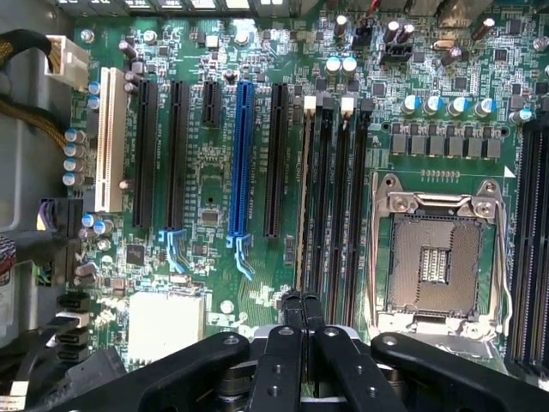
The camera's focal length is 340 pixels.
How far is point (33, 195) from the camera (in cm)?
19.9
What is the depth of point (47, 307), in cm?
21.4
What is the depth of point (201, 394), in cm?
9.3
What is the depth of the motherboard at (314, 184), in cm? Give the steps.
Actual size: about 27.1 cm
Edge pixels: (67, 184), (522, 185)
Size in the image = sqrt((522 - 67)^2 + (185 - 184)^2) = 455 px
Distance from the camera = focal length * actual size / size in the image = 340 * 27.1 / 455 = 20.3 cm
